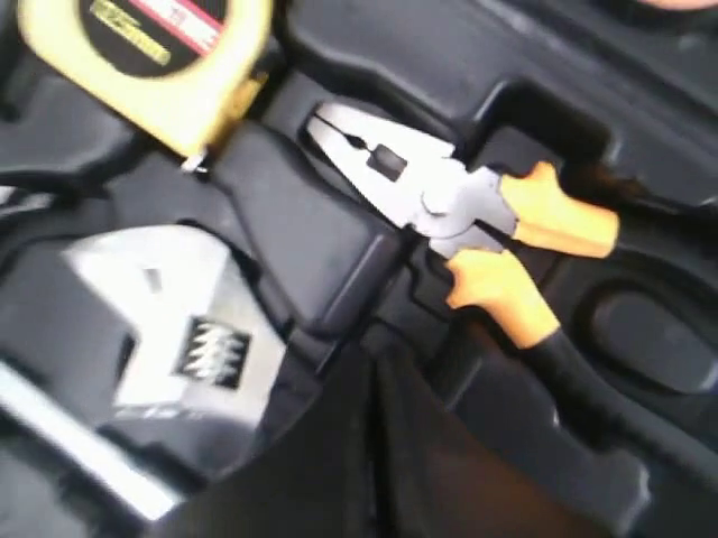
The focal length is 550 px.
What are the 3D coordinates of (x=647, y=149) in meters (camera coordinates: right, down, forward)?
(0.070, -0.024, 0.134)

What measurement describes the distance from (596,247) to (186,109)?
11.0 cm

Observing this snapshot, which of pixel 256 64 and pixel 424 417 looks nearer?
pixel 424 417

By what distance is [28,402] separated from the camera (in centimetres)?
14.7

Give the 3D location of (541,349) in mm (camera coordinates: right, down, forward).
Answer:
(48, 26, 145)

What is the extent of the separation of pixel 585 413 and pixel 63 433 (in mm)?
134

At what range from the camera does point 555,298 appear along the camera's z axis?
152 mm

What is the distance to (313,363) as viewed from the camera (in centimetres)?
15.0

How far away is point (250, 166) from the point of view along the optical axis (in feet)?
0.47

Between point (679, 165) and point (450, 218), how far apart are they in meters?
0.06

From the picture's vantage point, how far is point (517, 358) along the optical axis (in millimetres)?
146

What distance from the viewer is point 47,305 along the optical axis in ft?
0.49

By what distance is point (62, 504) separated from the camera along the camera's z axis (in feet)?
0.46

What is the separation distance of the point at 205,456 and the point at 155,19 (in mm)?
112

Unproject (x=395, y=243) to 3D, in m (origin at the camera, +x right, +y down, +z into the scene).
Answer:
(0.010, -0.001, 0.145)

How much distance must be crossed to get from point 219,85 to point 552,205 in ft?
0.29

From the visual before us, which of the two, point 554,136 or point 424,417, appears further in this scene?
point 554,136

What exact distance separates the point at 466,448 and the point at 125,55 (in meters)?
0.12

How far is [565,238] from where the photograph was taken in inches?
5.77

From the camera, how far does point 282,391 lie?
0.15 meters
